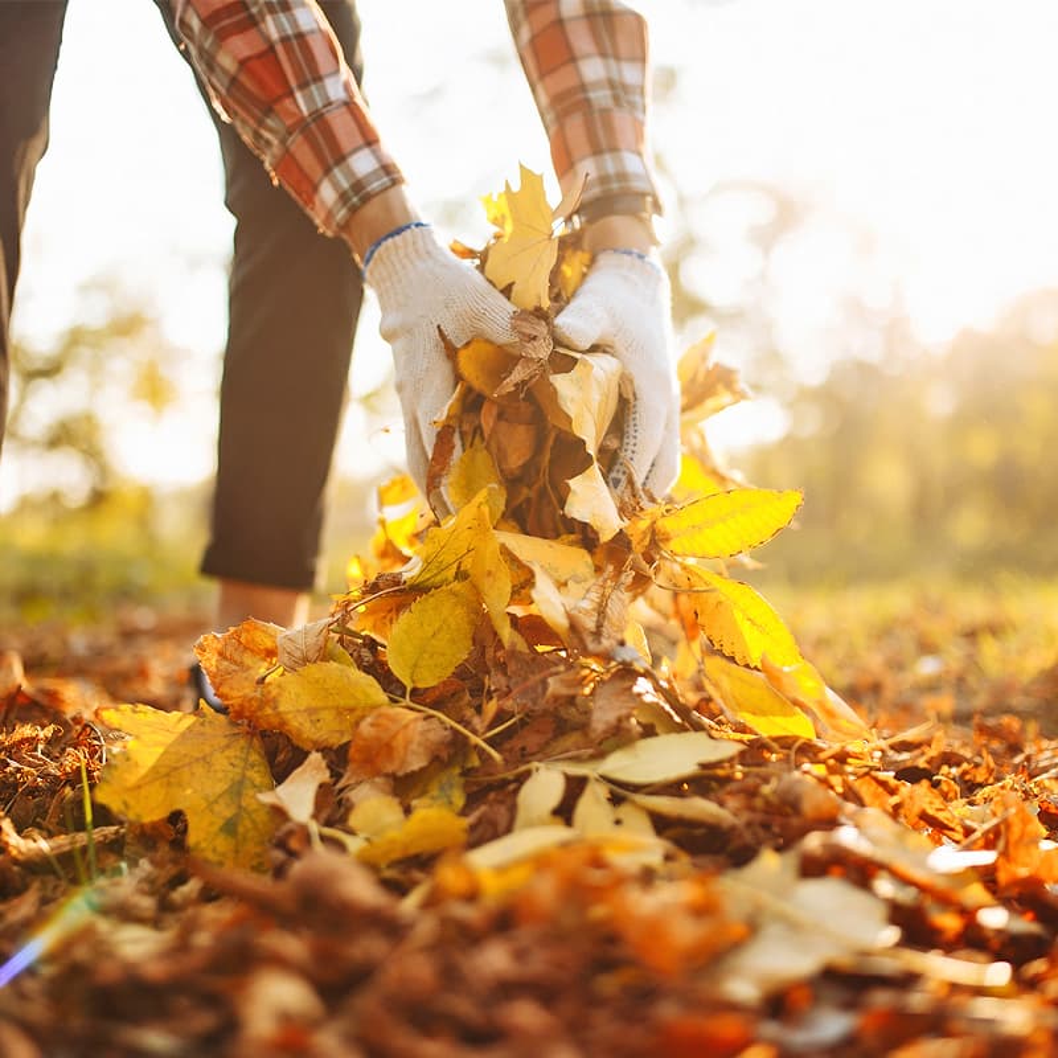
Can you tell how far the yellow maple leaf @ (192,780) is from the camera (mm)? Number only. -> 898
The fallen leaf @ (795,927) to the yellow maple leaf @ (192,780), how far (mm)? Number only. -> 372
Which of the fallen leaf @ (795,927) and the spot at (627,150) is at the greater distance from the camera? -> spot at (627,150)
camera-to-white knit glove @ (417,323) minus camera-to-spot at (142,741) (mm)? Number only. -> 240
